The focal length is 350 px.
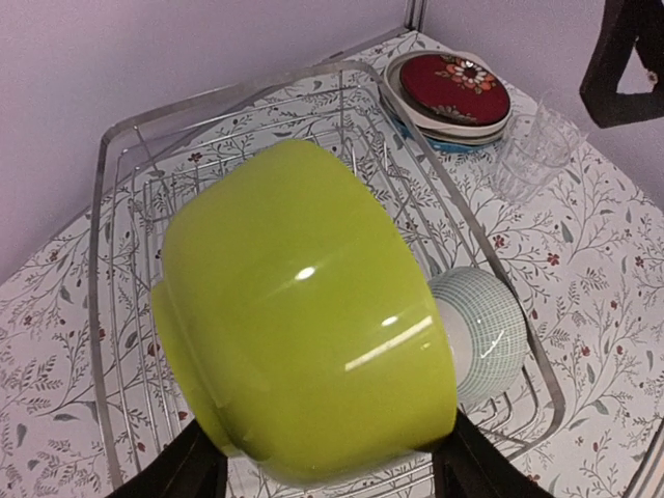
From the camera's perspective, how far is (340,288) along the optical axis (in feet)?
0.210

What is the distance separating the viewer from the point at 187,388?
0.069 metres

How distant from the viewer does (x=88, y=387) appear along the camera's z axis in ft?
0.976

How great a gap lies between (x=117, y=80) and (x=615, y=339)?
2.187 feet

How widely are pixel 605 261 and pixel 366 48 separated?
521 mm

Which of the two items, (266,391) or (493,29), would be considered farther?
(493,29)

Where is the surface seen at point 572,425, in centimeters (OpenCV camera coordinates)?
(25.1, 18.7, 27.3)

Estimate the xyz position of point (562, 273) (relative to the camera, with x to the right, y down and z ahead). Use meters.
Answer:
(0.276, 0.034, 0.355)

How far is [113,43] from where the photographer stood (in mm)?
304

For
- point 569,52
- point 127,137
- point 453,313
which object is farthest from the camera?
point 569,52

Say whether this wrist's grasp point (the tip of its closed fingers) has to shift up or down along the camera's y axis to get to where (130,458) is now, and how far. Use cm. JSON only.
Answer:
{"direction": "down", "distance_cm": 15.8}

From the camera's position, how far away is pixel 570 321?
32.7 centimetres

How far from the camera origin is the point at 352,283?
6.4 centimetres

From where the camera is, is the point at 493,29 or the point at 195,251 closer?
the point at 195,251

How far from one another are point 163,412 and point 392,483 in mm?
224

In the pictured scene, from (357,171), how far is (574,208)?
301mm

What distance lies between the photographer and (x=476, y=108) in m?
0.423

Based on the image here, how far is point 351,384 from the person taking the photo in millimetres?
62

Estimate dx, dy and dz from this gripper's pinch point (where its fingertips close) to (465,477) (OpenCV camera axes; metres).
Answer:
(0.031, 0.003, -0.028)

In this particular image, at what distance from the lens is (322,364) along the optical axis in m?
0.062

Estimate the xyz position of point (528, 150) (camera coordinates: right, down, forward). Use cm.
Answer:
(25.7, -12.0, 39.6)

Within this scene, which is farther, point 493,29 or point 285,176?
point 493,29

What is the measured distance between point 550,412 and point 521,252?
0.599ft

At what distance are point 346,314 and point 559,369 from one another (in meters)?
0.359

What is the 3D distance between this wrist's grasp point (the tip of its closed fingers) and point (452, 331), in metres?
0.155

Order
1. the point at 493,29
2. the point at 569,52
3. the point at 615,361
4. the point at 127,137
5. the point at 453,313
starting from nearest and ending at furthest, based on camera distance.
the point at 453,313 → the point at 615,361 → the point at 127,137 → the point at 569,52 → the point at 493,29

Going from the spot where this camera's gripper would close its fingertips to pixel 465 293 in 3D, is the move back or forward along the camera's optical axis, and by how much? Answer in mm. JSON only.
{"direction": "forward", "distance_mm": 140}
